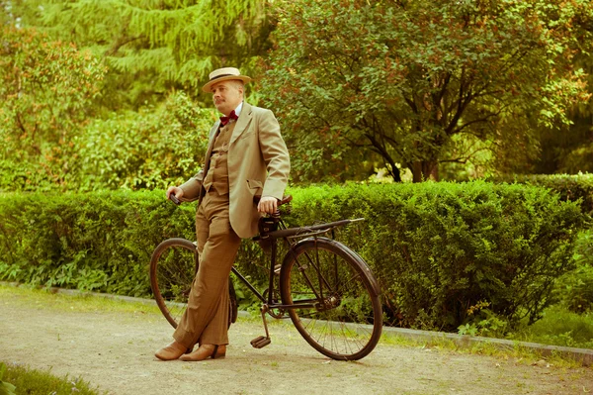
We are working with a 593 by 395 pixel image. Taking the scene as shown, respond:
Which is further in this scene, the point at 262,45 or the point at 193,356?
the point at 262,45

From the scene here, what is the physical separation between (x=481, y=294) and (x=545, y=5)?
23.9ft

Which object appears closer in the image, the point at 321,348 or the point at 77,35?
the point at 321,348

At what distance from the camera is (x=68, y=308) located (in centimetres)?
874

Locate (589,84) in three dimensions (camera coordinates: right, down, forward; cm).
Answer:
(765, -294, 2170)

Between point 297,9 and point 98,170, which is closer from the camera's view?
point 297,9

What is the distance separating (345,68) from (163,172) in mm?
4491

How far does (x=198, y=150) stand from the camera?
1445 cm

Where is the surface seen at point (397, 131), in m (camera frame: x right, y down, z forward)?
(1.67, -1.09, 13.74)

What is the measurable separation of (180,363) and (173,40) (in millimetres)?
19043

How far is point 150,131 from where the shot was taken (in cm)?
1525

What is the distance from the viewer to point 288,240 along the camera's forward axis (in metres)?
5.98

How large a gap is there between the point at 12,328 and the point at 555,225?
188 inches

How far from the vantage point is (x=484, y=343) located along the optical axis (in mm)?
6316

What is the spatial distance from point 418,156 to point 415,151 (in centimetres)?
33

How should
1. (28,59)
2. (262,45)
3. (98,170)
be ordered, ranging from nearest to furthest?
1. (98,170)
2. (28,59)
3. (262,45)

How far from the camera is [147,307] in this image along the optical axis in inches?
340

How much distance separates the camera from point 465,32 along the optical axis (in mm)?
11641

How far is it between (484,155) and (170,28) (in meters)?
10.5

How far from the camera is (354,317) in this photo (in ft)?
23.1

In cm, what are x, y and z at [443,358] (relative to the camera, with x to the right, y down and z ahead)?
(107, 118, 607)

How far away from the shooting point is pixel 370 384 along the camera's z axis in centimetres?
521

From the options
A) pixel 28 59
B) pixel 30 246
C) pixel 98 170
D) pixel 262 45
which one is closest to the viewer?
pixel 30 246
